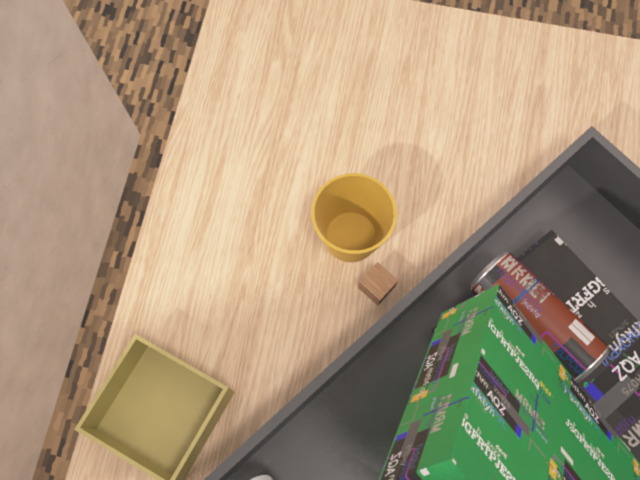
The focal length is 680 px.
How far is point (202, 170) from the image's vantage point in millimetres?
767

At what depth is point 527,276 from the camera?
648 mm

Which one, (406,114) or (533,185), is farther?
(406,114)

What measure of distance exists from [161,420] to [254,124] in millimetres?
342

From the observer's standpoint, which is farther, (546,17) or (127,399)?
(546,17)

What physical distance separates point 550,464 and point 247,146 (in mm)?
477

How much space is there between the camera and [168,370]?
2.288 ft

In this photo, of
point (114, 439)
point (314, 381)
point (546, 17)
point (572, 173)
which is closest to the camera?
point (314, 381)

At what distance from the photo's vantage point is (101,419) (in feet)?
2.233

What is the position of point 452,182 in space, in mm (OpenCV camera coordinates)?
(149, -65, 761)

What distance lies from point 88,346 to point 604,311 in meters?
0.980

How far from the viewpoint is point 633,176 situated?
0.687 m

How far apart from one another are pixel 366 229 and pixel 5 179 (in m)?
0.545

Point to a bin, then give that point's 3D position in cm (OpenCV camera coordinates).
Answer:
(155, 411), at (-16.7, 17.4, 68.5)

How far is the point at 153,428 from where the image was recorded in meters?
0.680

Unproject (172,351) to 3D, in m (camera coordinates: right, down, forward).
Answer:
(-0.154, 0.116, 0.706)

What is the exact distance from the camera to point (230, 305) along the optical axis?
721mm

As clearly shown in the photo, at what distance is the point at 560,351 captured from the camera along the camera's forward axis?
625 mm

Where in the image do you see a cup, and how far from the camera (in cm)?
(353, 215), 74.6 cm
